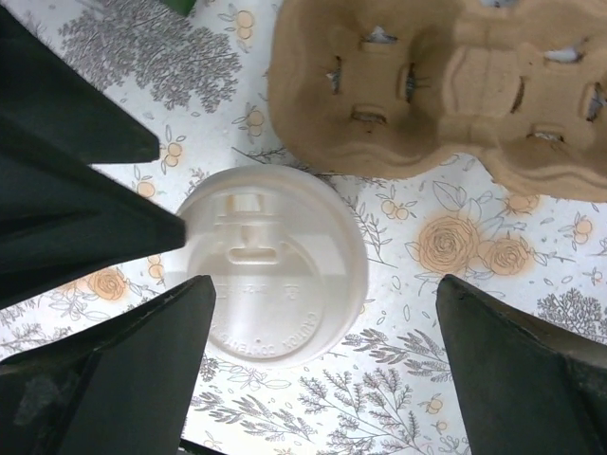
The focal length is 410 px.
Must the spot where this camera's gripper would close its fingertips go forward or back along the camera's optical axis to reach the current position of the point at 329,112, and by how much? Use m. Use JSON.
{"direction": "forward", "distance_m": 0.104}

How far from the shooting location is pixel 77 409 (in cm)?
7.2

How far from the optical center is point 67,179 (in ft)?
0.404

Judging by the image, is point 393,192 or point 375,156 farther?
point 393,192

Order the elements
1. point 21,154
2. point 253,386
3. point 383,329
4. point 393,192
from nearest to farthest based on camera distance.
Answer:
point 21,154 → point 393,192 → point 383,329 → point 253,386

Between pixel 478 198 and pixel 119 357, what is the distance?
0.789 ft

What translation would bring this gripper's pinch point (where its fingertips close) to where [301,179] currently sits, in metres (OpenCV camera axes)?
(-0.008, -0.039, 0.014)

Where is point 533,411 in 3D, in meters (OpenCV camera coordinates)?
(0.045, 0.036, 0.077)

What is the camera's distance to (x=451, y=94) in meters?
0.206

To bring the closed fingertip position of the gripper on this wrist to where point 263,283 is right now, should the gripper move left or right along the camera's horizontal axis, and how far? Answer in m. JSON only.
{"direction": "left", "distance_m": 0.023}

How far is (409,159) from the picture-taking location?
0.712 ft

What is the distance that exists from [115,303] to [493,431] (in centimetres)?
29.6

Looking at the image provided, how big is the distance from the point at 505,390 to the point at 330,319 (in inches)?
3.23

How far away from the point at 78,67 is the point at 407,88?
0.217 metres

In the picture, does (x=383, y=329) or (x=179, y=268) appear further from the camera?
(x=383, y=329)

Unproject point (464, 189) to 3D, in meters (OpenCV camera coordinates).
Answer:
(0.106, -0.025, 0.265)

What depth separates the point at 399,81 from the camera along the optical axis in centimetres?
24.3

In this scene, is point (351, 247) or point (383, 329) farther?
point (383, 329)

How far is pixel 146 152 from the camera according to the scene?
20.0 cm

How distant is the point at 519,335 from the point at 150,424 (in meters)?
0.088

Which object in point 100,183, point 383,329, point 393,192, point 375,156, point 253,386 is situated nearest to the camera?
point 100,183

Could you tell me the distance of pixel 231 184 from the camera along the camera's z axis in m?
0.161

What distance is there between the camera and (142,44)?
27.1 centimetres

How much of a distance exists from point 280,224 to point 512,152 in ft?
0.483

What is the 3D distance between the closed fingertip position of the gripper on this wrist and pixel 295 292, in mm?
20

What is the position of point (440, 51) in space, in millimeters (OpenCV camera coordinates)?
(73, -94, 216)

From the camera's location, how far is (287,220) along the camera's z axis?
0.159 metres
